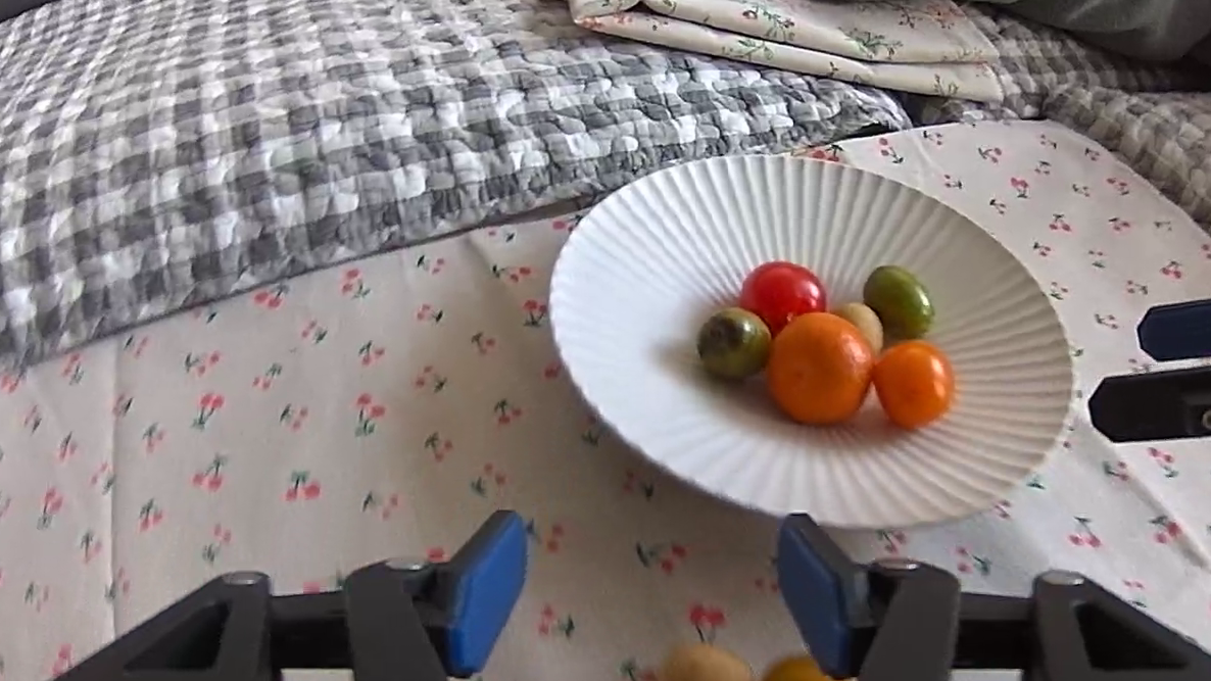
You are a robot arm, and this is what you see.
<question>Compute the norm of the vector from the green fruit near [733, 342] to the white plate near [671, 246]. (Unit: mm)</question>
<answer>70</answer>
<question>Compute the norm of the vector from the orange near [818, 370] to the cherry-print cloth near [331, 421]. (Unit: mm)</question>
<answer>194</answer>
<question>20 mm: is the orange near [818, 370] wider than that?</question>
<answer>Yes.</answer>
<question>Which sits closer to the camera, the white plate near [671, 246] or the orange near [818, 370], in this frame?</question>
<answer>orange</answer>
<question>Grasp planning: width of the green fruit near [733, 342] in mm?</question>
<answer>28</answer>
